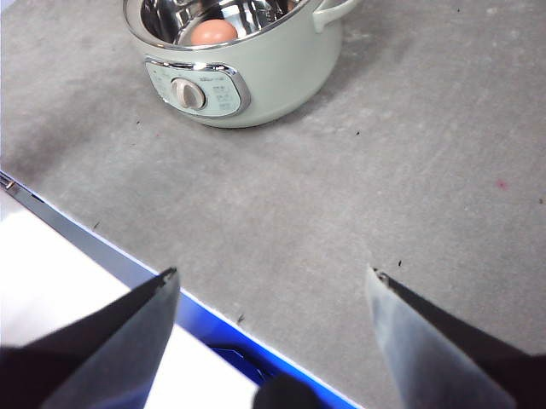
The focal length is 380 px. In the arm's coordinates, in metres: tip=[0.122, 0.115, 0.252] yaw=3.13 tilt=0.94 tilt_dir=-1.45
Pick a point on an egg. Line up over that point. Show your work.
Egg: at (214, 32)
Where the gripper would land: (329, 387)
Error right in the image ~ -0.105 m
Error up in the image ~ 0.371 m
Image right, in the arm's axes = (cos(yaw), sin(yaw)) = (cos(3.13), sin(3.13)) = (-1.000, 0.012)
Image up, in the arm's axes = (-sin(yaw), cos(yaw)) = (-0.012, -1.000)
Move = error right * image right + error up * image up = -0.105 * (-1.000, 0.012) + 0.371 * (-0.012, -1.000) = (0.101, -0.372) m
Goal = tip + move = (0.122, 0.115) + (0.101, -0.372) = (0.223, -0.257) m
Distance to move = sqrt(0.101**2 + (-0.372)**2) = 0.385 m
Lined up to begin with (within 0.02 m)? 0.385 >= 0.02, so no
